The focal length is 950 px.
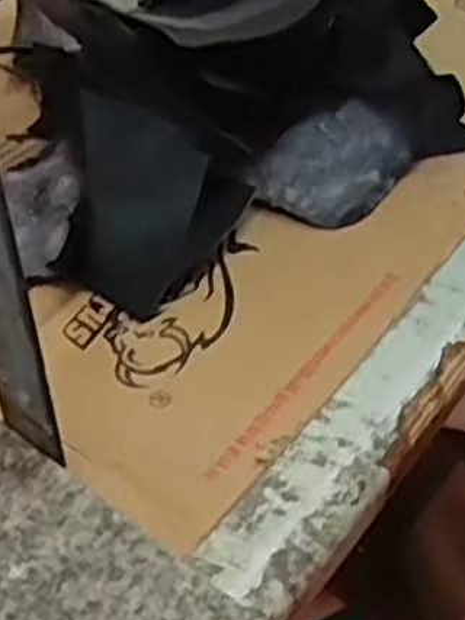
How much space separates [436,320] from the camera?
55.9cm

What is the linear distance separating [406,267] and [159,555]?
0.258m

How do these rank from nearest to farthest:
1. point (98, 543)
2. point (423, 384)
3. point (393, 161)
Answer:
point (98, 543) < point (423, 384) < point (393, 161)

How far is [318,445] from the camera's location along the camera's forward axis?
1.611 ft

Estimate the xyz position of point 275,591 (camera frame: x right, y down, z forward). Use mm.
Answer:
(19, 128, 435)

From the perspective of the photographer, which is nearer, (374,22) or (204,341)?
(204,341)

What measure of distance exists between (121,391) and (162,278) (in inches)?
3.52

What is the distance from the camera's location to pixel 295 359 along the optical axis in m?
0.536

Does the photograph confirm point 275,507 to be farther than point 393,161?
No

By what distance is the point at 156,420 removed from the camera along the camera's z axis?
0.501 metres

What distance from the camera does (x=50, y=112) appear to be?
2.112 feet

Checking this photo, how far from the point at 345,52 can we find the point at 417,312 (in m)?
0.204

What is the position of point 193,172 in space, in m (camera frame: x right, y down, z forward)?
(-0.024, -0.086, 0.592)

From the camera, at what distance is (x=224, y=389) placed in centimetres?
51.5

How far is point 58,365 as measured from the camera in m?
0.520

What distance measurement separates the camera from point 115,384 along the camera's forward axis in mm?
518

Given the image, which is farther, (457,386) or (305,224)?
(305,224)

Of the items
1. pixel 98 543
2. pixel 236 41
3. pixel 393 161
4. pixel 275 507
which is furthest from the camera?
pixel 393 161

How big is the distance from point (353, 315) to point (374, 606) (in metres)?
0.210

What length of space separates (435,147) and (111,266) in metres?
0.245

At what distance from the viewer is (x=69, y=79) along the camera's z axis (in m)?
0.621

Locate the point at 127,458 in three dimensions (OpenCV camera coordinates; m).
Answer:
(-0.053, 0.075, 0.482)

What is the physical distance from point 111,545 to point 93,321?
173 millimetres
